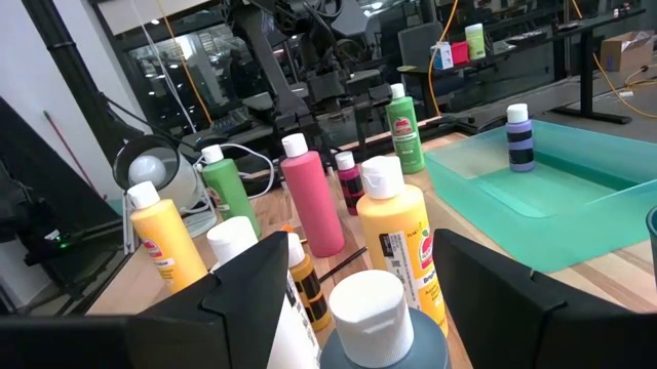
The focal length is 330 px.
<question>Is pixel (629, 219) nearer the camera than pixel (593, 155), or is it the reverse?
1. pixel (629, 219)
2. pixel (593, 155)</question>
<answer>1</answer>
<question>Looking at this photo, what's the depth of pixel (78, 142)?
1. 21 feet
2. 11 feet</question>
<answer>2</answer>
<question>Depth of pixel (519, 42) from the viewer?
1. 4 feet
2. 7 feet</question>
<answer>2</answer>
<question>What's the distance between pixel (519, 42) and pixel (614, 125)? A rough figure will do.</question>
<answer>3 feet</answer>
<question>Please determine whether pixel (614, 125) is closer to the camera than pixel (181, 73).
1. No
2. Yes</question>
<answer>2</answer>
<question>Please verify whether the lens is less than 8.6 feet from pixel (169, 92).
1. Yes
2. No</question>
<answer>2</answer>
